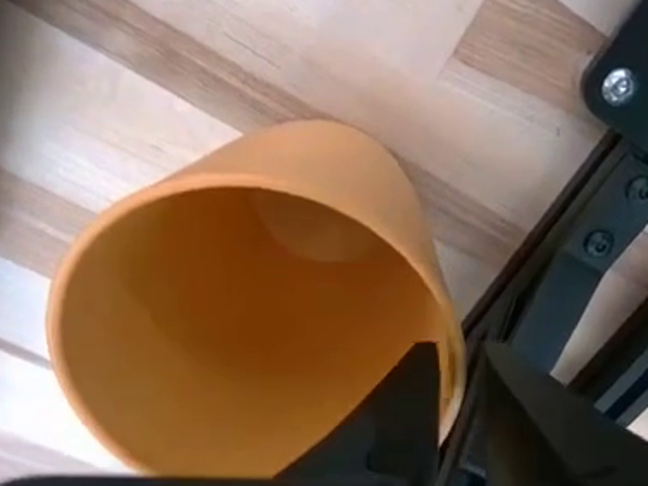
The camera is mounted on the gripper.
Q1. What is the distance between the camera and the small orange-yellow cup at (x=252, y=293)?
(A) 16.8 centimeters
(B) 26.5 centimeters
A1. (A)

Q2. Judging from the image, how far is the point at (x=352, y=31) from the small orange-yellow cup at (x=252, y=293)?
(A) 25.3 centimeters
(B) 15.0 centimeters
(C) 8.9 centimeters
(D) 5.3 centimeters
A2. (C)

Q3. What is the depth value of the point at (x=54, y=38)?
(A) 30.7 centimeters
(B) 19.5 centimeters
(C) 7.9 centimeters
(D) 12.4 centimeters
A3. (B)

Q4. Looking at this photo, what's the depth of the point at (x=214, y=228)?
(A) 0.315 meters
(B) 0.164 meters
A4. (B)

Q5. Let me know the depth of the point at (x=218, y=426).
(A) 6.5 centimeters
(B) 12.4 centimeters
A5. (B)

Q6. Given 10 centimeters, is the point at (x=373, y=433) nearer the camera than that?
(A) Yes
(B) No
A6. (A)

